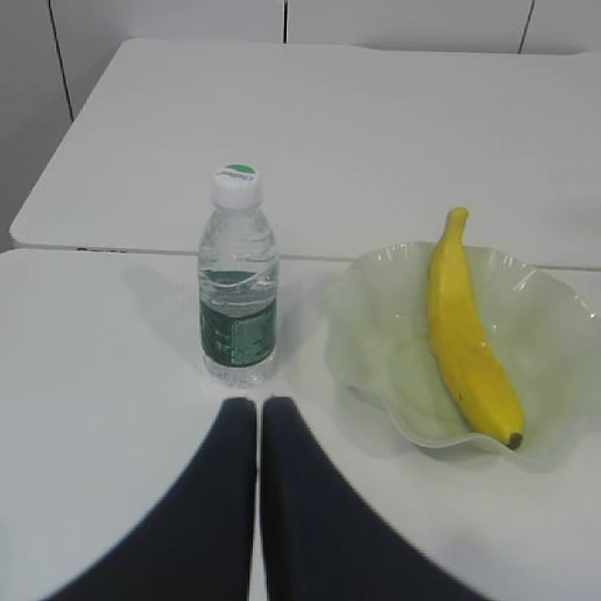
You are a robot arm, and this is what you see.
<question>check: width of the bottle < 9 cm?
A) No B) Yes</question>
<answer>B)</answer>
